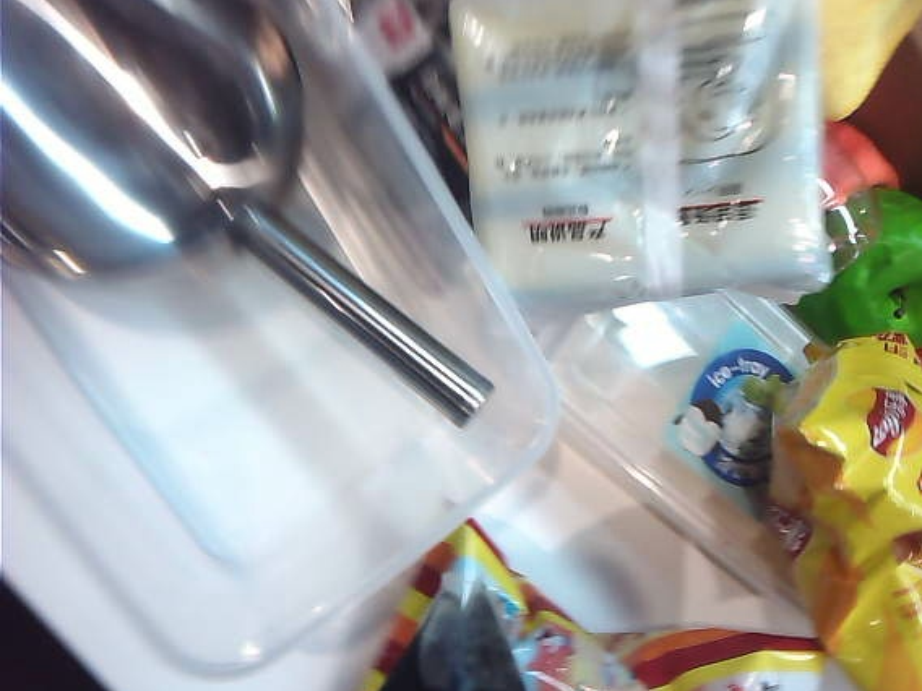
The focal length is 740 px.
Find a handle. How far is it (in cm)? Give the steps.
Location: (398, 344)
Opposite edges: (235, 203), (478, 408)
Size in pixels = √((478 - 235)² + (408 - 203)²) = 318 px
True size ≈ 11.6 cm
Depth = focal length · true size / size in pixels = 740 · 11.6 / 318 = 27.0 cm
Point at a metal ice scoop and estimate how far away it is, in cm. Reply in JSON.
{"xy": [153, 90], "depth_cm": 25.0}
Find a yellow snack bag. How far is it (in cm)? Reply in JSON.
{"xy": [893, 516], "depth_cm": 24.9}
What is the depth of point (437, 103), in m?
0.29
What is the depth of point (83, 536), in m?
0.28
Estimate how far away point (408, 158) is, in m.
0.32
